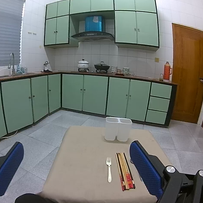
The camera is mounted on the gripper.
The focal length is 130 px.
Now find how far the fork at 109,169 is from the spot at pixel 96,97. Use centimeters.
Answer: 189.7 cm.
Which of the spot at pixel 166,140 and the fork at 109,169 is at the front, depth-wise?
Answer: The fork at 109,169.
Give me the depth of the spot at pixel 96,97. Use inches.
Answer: 93.3 in.
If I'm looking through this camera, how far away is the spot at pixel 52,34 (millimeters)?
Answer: 2392 mm.
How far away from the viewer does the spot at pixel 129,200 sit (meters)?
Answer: 0.361 m.
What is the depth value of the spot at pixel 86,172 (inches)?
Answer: 19.0 in.
